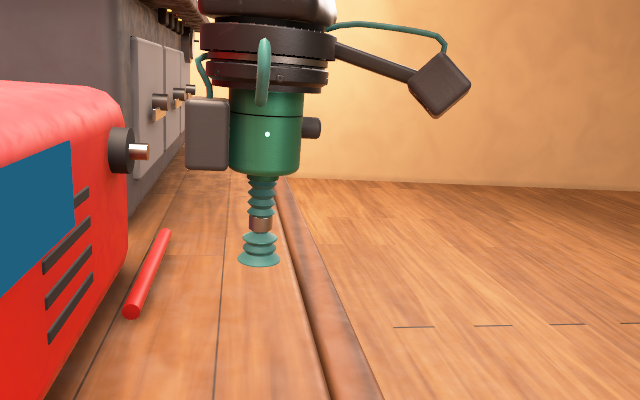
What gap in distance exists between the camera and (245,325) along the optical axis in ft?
2.129

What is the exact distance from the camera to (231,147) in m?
0.246

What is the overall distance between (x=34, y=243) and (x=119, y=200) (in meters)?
0.307

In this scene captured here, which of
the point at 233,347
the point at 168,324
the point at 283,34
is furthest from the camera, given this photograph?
the point at 168,324

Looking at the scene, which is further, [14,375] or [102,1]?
[102,1]

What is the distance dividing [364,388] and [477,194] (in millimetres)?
3194

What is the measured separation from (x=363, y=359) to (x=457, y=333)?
39.98 inches

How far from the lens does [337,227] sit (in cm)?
247.4

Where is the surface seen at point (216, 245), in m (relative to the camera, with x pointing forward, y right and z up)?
(0.933, -0.206, -0.090)

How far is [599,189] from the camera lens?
4.067m

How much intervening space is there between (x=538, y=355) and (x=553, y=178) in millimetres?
2939

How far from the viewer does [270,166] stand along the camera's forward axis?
9.49 inches

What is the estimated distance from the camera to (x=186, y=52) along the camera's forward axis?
1.737 metres

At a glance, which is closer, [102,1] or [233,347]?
[233,347]

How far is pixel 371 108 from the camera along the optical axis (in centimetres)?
354.6

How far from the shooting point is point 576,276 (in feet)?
6.767

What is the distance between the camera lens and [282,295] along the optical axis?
74.5 cm

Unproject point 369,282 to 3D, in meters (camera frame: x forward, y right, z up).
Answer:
(1.832, 0.193, -0.322)

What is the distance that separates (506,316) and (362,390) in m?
1.280

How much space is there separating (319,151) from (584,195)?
2174mm

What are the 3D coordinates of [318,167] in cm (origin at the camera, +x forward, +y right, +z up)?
(359.9, -1.2, 24.9)

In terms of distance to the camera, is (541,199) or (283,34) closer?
(283,34)

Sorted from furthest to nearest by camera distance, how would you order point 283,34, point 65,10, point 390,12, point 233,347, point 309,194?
point 390,12, point 309,194, point 65,10, point 233,347, point 283,34
